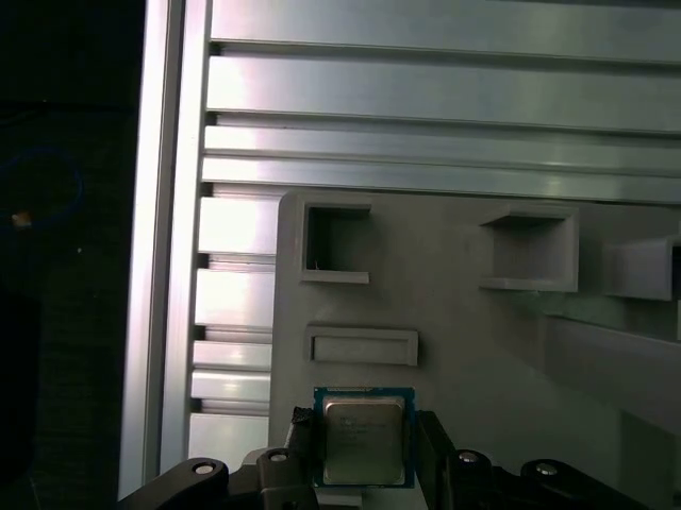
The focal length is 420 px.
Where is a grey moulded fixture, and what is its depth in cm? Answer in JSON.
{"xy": [533, 239], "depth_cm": 21.7}
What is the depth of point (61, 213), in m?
1.100
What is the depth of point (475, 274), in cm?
22.5
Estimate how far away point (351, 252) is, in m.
0.226
